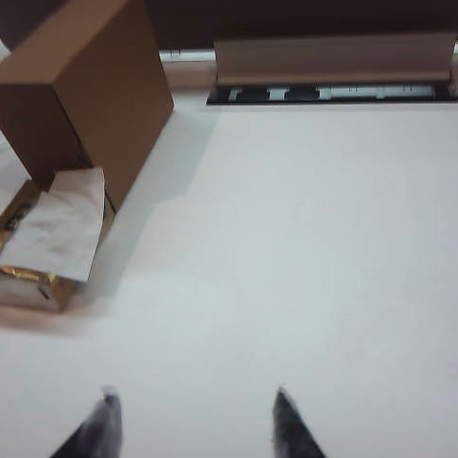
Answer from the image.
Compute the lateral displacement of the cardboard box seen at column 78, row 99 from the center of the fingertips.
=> Left by 16.6 centimeters
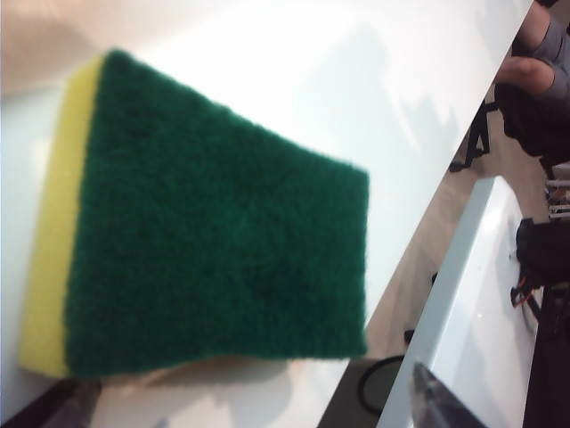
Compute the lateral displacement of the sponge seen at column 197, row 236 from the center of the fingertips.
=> Left by 1.4 centimeters
